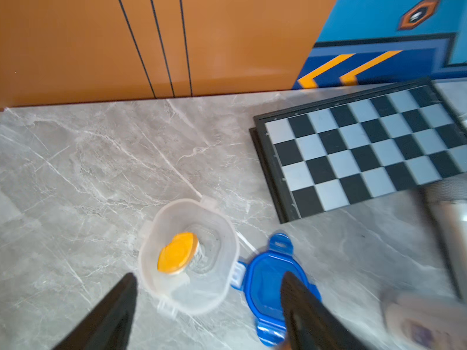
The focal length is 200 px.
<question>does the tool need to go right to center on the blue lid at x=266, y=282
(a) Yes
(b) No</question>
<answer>a</answer>
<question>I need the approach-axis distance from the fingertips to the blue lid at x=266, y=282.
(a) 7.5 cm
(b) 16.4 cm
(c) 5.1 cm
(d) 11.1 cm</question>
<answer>d</answer>
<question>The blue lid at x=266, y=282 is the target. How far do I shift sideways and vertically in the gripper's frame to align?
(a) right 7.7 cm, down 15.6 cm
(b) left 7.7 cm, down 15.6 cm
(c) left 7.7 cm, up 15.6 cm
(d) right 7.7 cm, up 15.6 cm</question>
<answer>a</answer>
